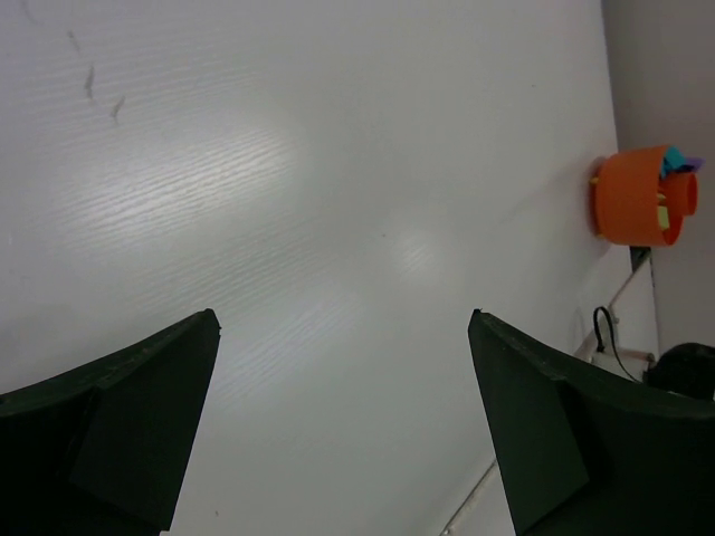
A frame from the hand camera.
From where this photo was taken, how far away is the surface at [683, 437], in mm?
52 millimeters
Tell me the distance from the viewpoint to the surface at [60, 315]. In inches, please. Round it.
9 inches
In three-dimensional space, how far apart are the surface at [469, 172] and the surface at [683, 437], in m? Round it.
0.43 meters
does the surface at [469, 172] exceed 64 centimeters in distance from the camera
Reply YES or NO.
NO
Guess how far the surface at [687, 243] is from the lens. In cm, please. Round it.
80 centimeters
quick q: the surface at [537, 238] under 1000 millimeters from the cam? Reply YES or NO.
YES
